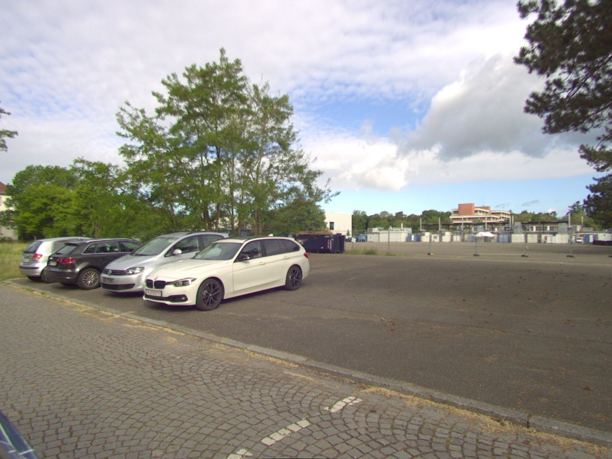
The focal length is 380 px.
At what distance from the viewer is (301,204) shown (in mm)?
22486

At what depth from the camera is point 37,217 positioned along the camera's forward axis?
69684 millimetres

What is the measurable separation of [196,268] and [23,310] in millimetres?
3880

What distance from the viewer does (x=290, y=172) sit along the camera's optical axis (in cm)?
2199

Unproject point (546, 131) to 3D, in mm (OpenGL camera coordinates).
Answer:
(5184, 2069, -8350)

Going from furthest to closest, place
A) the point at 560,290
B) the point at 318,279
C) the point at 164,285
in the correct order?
the point at 318,279 → the point at 560,290 → the point at 164,285

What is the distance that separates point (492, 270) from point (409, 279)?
3.77 metres

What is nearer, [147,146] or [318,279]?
[318,279]

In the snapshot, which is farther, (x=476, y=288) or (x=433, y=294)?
(x=476, y=288)

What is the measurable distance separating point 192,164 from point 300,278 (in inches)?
466

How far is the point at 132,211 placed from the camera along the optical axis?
15.9 m

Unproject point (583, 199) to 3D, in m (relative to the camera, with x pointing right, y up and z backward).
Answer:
(27.41, 2.93, -38.26)

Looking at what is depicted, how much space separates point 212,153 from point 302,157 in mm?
5853

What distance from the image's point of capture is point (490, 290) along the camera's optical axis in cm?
951

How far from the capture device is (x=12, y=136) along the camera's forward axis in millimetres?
60586

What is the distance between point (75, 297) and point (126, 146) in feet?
32.0

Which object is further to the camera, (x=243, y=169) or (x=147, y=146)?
(x=243, y=169)

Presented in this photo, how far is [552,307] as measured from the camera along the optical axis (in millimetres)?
7446

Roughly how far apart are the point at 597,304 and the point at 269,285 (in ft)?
22.5

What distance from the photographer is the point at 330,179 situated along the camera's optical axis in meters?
23.6

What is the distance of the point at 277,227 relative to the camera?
2386 centimetres

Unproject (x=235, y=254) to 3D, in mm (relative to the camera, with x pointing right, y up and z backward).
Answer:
(-1596, -552, -8602)

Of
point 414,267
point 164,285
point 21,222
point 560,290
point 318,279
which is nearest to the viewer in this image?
point 164,285
